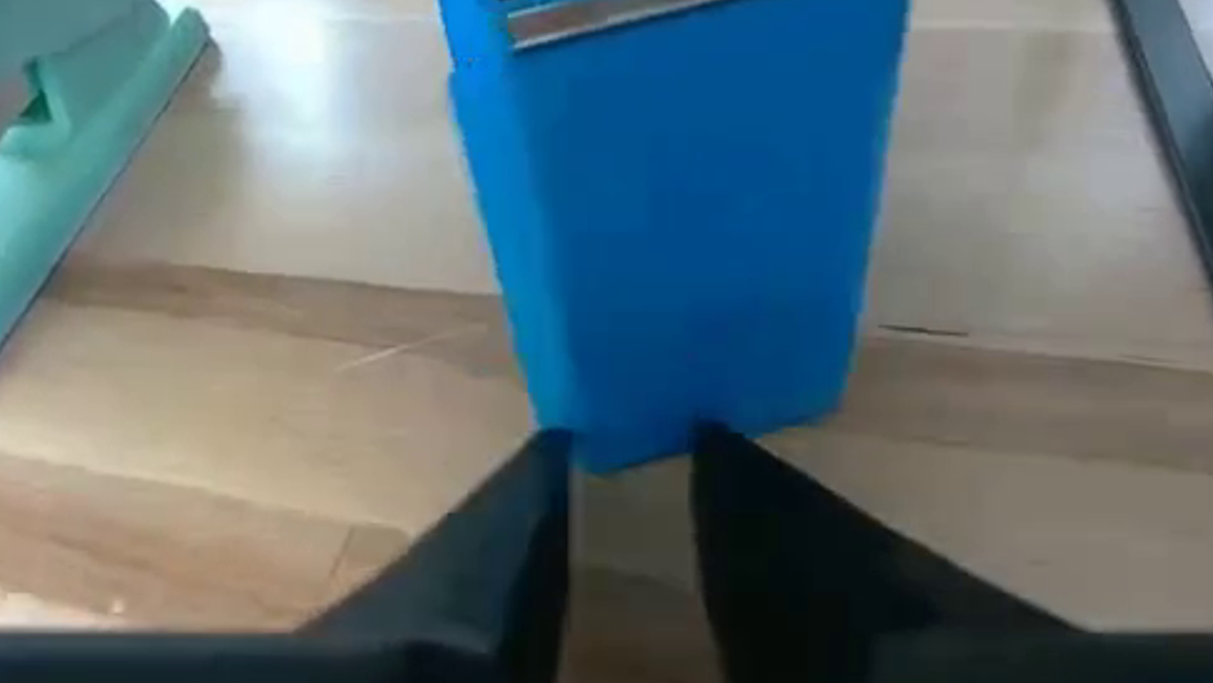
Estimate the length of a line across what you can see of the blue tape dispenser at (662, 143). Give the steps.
Actual size ≈ 4.6 cm
Endpoints: (473, 179), (895, 100)
Size in the image = √((895 - 473)² + (179 - 100)²) = 429 px
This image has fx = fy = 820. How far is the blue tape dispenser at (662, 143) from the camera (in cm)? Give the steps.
Depth = focal length × actual size / size in the image = 820 × 4.6 / 429 = 8.8 cm
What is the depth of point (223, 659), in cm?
3.4
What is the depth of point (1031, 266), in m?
0.130
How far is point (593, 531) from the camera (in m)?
0.111
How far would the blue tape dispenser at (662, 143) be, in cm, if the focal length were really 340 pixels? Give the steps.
Depth = focal length × actual size / size in the image = 340 × 4.6 / 429 = 3.6 cm
